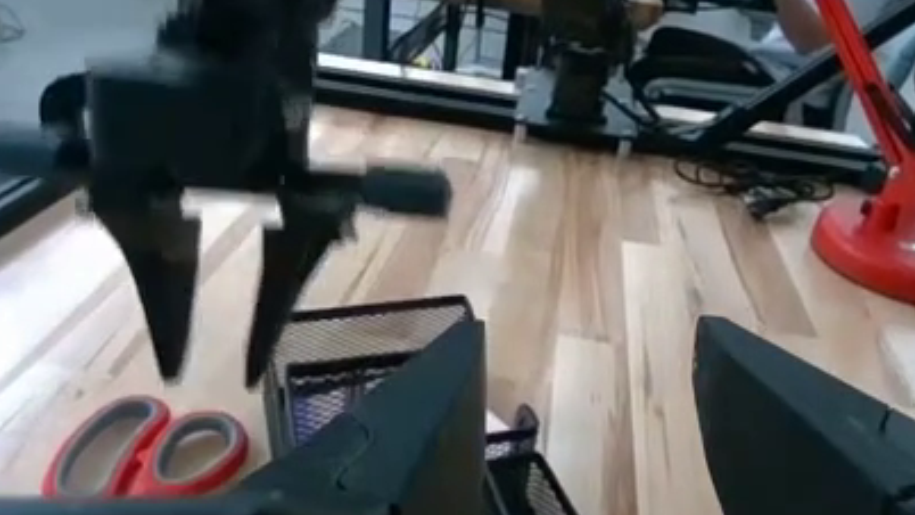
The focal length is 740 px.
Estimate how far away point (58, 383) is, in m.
0.365
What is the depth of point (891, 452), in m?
0.066
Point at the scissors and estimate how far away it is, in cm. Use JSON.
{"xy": [128, 456], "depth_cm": 32.6}
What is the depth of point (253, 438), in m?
0.351
